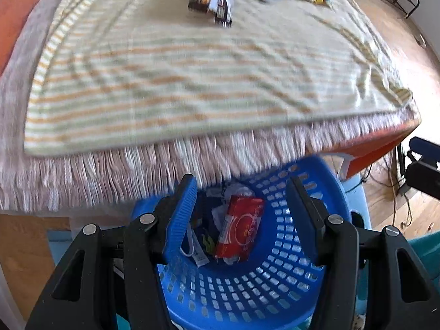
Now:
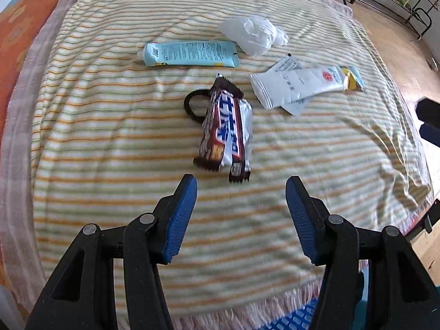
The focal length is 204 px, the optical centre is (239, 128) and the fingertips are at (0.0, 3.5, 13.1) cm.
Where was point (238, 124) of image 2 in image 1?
out of view
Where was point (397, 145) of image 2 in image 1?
[370, 49]
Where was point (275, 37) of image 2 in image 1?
out of view
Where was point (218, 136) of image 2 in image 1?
out of view
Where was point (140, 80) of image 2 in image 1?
out of view
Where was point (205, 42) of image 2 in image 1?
out of view
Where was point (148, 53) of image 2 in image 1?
out of view
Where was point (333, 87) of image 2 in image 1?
out of view
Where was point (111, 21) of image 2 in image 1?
out of view
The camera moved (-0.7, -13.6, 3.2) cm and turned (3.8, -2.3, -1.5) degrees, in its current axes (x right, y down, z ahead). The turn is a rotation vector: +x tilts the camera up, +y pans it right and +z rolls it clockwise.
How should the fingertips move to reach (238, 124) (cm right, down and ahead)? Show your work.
Same point in image 1: out of view, so can't triangulate
Depth by eye ≈ 16.7 cm
Right of the camera = (x - centre x) × depth / focal length = (238 - 239) × 16.7 / 204 = -0.1 cm
Down from the camera = (y - centre y) × depth / focal length = (124 - 128) × 16.7 / 204 = -0.3 cm
From the fingertips = (right, down, depth) - fingertips = (-0.1, -0.3, 16.7) - (0.0, 3.5, 13.1) = (-0.1, -3.8, 3.6) cm
Between the fingers? no
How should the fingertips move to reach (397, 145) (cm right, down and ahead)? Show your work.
Same point in image 1: (370, 49)
Lens distortion: too large to triangulate
Depth by eye ≈ 23.9 cm
Right of the camera ≈ 23.8 cm
Down from the camera ≈ 2.6 cm
From the fingertips = (right, down, depth) - fingertips = (23.8, 2.6, 23.9) - (0.0, 3.5, 13.1) = (23.8, -0.9, 10.8) cm
Between the fingers? no
